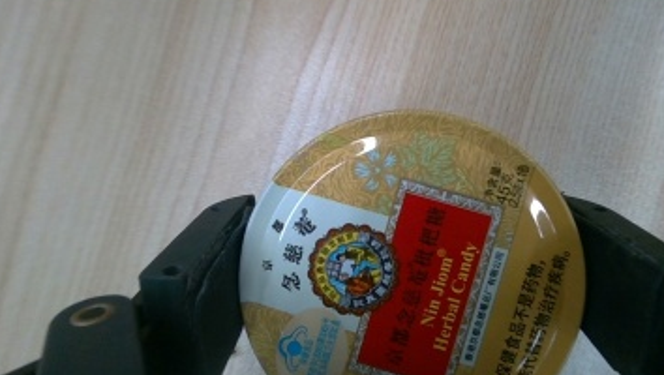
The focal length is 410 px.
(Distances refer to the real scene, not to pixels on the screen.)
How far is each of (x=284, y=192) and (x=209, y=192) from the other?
0.152ft

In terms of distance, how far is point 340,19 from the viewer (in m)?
0.116

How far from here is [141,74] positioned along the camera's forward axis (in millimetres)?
120

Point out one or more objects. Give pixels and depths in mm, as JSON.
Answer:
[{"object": "round gold candy tin", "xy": [411, 272], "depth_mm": 76}]

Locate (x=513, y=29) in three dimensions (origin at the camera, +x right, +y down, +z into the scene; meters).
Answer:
(0.051, -0.045, 0.112)

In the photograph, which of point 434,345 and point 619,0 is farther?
point 619,0

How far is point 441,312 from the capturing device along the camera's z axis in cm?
7.5

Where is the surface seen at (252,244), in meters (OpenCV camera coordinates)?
(-0.015, 0.011, 0.081)

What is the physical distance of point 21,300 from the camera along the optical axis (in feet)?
0.397

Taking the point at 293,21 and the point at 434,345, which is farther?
the point at 293,21

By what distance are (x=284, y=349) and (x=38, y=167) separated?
9.4 cm

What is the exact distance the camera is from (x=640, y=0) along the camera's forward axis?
0.109 m

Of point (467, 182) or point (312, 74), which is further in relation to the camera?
point (312, 74)

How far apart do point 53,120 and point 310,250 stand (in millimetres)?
94

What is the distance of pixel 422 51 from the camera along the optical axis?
11.3cm

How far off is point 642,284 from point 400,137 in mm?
48

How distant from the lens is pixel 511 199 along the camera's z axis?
7.4cm

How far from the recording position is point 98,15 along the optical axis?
0.400ft
